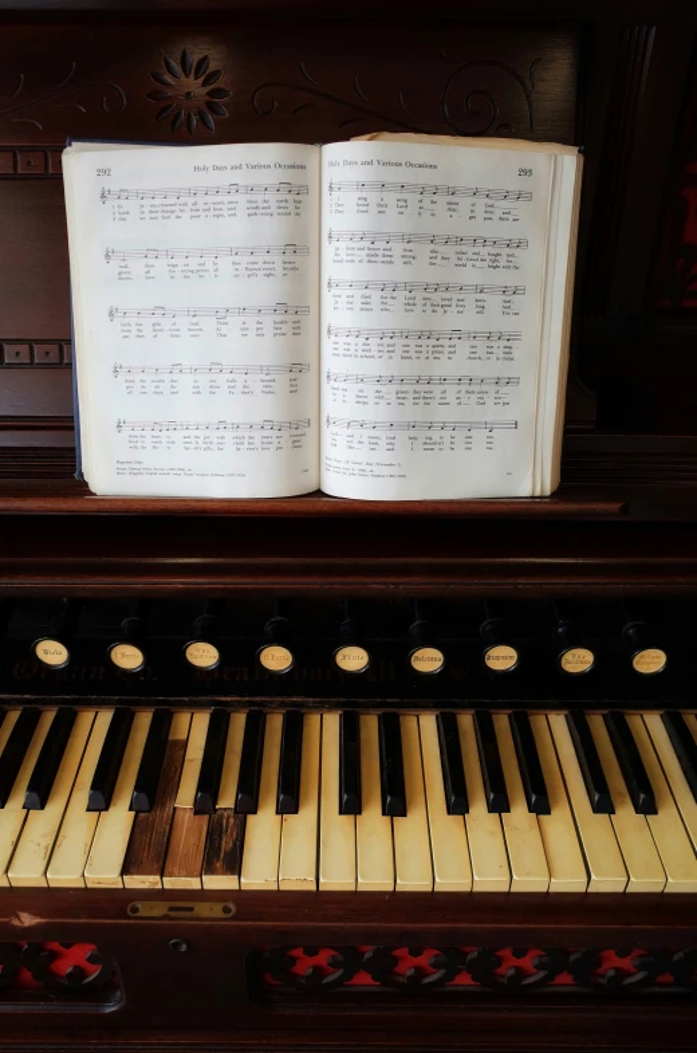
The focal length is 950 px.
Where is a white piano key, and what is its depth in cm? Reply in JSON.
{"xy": [333, 820], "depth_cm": 62.5}
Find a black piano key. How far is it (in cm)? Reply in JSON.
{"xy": [630, 763], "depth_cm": 64.3}
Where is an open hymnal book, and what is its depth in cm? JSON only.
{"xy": [321, 315], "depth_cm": 56.2}
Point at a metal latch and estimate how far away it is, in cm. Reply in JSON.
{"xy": [181, 910], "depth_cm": 61.5}
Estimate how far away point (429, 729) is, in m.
0.68
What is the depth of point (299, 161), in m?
0.53
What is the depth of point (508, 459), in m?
0.58
